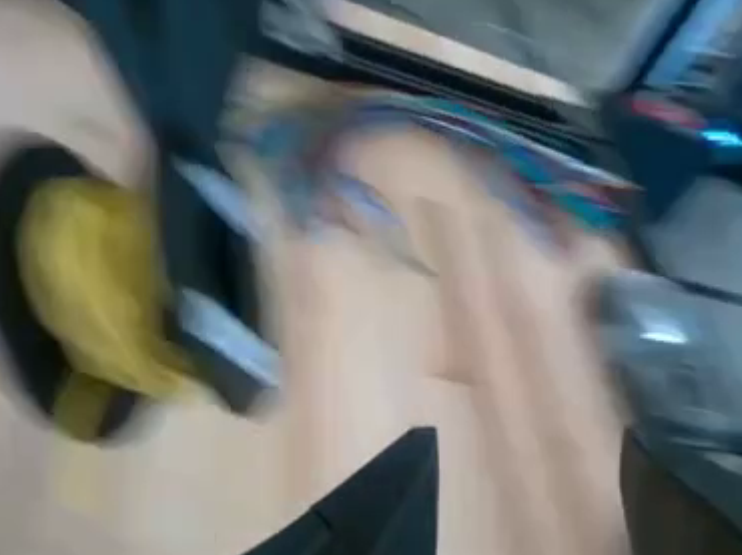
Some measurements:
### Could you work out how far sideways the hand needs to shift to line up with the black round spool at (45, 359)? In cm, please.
left 9 centimetres

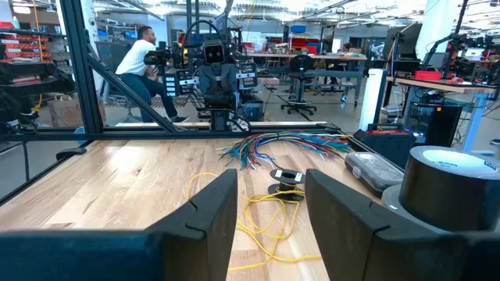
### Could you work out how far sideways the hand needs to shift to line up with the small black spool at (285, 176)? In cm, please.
right 5 centimetres

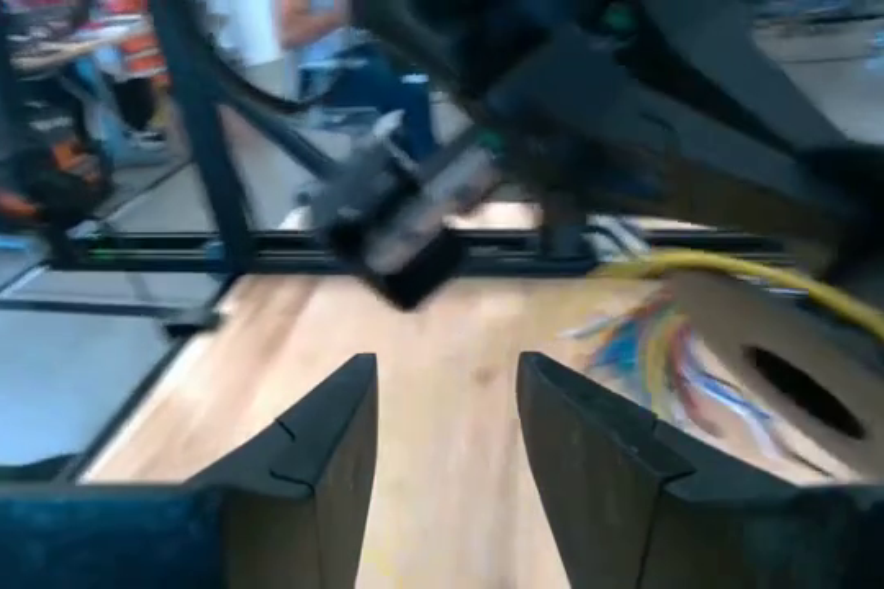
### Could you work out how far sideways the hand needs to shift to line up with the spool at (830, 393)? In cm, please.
right 7 centimetres

